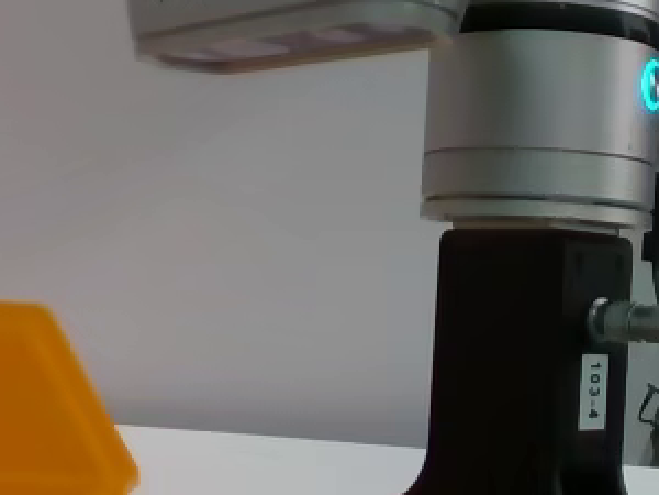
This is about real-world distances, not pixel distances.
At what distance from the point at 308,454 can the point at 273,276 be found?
4.55 inches

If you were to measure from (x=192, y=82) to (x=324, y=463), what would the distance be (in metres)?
0.233

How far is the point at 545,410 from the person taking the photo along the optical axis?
0.280 metres

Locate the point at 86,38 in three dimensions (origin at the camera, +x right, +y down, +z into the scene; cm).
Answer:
(-13.9, -12.0, 78.9)

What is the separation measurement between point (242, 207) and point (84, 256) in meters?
0.099

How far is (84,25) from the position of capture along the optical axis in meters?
0.789

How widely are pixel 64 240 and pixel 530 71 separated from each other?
1.836ft

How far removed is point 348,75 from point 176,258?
0.147m

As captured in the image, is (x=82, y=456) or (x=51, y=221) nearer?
(x=82, y=456)

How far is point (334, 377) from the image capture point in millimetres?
785

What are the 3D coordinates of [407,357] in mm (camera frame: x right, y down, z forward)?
(45, 64, 777)

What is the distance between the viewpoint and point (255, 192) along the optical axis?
78.1 centimetres

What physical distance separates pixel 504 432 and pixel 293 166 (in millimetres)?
501

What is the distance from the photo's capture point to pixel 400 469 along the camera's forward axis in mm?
696

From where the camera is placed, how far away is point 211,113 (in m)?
0.781

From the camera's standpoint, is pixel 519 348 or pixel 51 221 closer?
pixel 519 348

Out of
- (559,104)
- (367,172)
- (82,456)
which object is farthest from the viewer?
(367,172)

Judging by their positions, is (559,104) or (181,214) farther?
(181,214)

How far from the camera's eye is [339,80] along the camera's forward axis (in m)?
0.765

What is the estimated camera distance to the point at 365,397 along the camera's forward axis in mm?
783

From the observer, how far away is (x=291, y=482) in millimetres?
674

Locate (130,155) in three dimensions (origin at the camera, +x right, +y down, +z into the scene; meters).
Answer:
(-0.115, -0.054, 0.792)

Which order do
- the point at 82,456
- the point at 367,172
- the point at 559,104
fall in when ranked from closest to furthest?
1. the point at 559,104
2. the point at 82,456
3. the point at 367,172
